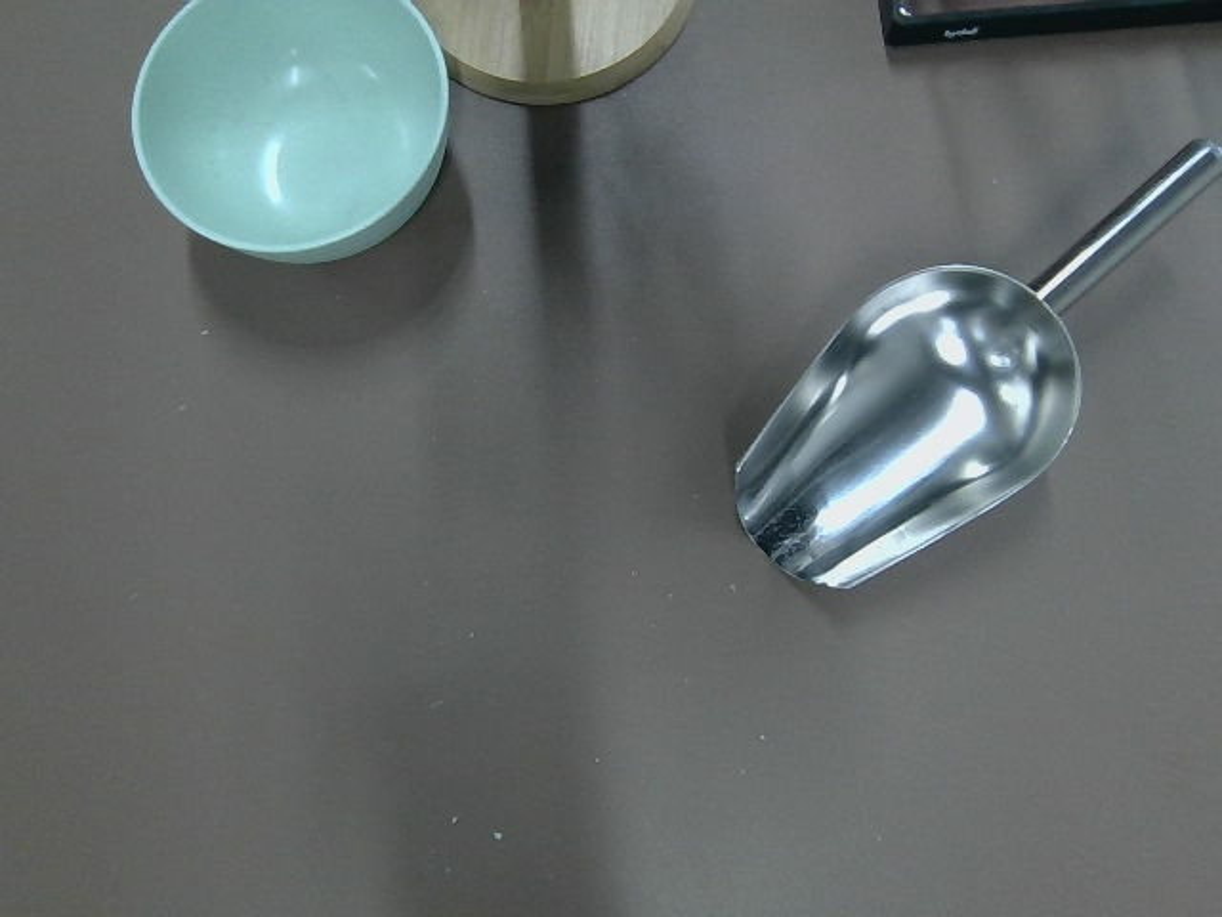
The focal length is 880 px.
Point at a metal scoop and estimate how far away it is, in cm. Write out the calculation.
Location: (940, 402)
Endpoints: (939, 267), (1055, 456)
Size in pixels = sqrt((1055 - 939)^2 + (456 - 267)^2) = 222 px
Real size ≈ 8.9 cm
Depth = focal length * real size / size in pixels = 880 * 8.9 / 222 = 35.3 cm
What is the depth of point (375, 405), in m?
0.403
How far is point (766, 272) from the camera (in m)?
0.407
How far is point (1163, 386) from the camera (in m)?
0.391
